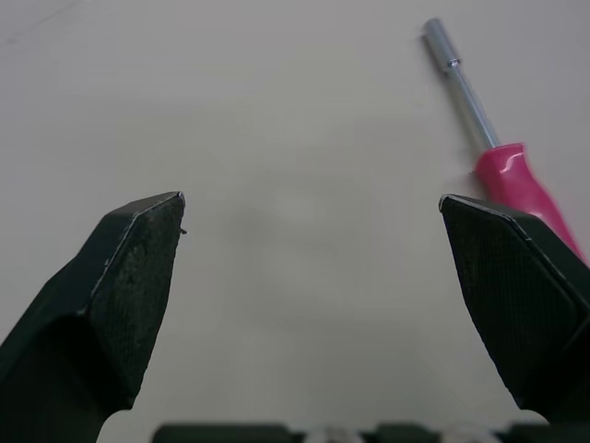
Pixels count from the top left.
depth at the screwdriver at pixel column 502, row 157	15 centimeters
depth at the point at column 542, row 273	6 centimeters
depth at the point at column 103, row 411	6 centimeters
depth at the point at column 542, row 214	14 centimeters
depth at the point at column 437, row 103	18 centimeters
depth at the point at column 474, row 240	8 centimeters
